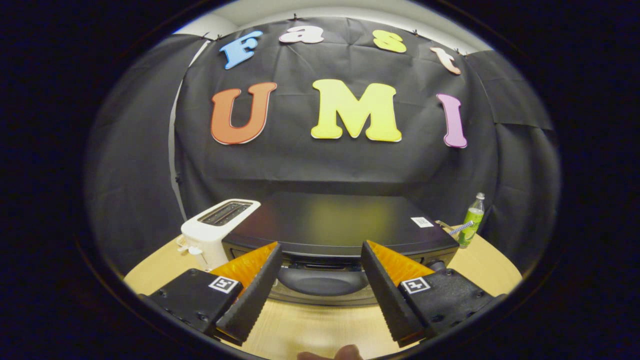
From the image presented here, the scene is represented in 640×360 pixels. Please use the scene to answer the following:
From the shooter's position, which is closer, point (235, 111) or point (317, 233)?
point (317, 233)

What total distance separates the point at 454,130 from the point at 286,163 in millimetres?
751

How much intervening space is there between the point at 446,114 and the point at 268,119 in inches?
30.02

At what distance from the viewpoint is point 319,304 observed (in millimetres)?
220

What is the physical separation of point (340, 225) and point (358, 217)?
4.2 centimetres

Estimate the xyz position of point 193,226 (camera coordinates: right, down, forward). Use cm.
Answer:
(-25.0, 8.7, 23.1)

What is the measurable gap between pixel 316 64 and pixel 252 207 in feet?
2.286

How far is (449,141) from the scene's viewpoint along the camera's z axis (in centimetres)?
53.0

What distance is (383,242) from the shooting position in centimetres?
18.2

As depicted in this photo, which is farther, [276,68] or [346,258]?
[276,68]

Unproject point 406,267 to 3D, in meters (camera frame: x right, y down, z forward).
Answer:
(0.057, 0.064, 0.090)

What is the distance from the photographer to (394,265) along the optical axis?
9.7 centimetres

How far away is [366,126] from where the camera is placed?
0.555 meters

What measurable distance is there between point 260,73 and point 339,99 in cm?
39.8

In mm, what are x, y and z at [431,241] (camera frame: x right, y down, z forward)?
(141, 83, 170)

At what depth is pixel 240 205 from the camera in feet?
1.207

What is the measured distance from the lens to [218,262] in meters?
0.212

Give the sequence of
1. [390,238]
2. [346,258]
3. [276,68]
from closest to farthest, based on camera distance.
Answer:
[346,258] → [390,238] → [276,68]

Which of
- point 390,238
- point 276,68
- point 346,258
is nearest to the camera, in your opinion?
point 346,258

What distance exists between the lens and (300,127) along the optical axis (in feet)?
1.816

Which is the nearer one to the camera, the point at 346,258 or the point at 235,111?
the point at 346,258

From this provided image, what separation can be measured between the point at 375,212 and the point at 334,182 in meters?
0.313

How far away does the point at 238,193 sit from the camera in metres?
0.585
